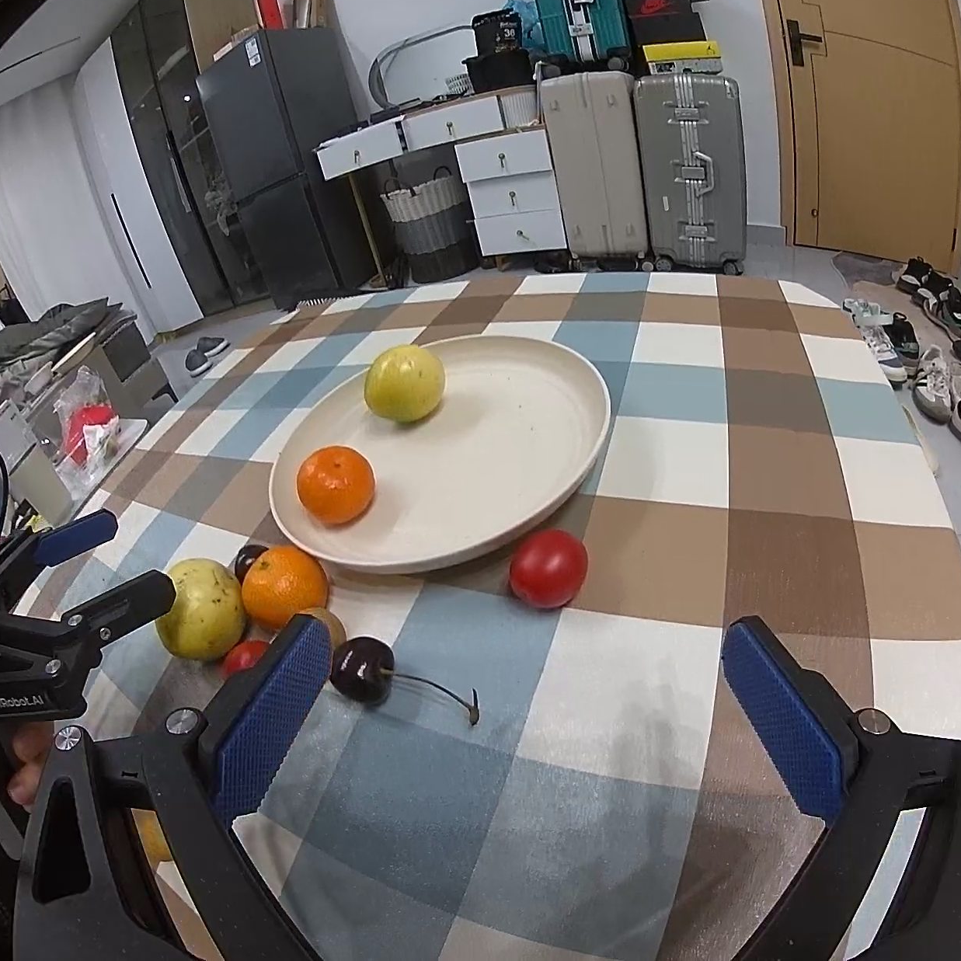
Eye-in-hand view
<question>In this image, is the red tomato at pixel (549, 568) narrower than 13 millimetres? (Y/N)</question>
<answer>N.</answer>
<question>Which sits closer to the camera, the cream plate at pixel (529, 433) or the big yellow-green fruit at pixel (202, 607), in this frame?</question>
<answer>Pretty sure it's the big yellow-green fruit.</answer>
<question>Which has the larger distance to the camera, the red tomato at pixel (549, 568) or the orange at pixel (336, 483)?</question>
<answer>That would be the orange.</answer>
